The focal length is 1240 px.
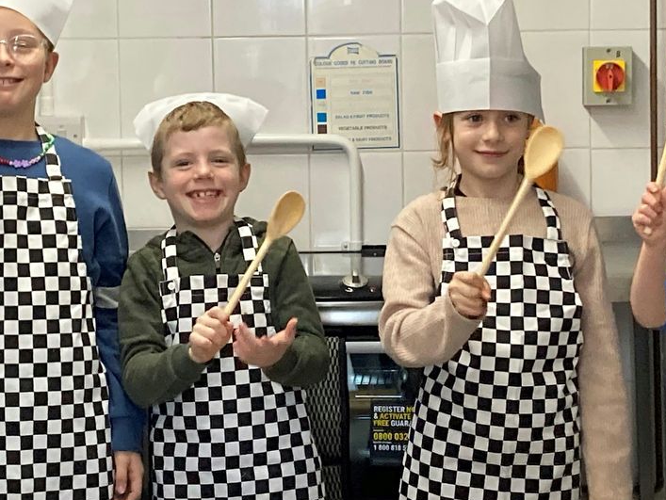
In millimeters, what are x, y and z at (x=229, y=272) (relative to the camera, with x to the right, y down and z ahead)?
(-135, 29, 1613)

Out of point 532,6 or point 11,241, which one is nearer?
point 11,241

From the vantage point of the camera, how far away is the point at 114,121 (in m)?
2.51

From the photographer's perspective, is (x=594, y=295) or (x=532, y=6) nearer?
(x=594, y=295)

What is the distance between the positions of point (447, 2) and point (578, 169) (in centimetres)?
93

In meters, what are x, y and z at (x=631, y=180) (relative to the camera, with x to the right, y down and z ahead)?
(0.61, -0.14, 2.52)

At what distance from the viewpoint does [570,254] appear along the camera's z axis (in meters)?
1.66

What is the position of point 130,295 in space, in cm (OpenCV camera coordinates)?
(-26, 6, 160)

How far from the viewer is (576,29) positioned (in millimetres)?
2483

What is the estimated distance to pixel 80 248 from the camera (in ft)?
5.24

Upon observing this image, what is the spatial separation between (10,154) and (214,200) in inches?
10.6

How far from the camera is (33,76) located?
1573 mm

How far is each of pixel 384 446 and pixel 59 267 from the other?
0.68m

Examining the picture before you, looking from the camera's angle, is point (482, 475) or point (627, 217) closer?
point (482, 475)

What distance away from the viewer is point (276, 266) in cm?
164

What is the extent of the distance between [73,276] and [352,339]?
22.0 inches

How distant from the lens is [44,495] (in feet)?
5.11

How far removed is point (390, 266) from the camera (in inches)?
65.0

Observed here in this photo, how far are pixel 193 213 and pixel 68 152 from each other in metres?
0.20

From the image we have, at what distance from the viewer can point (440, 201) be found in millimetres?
1678

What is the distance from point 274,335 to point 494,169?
1.20ft
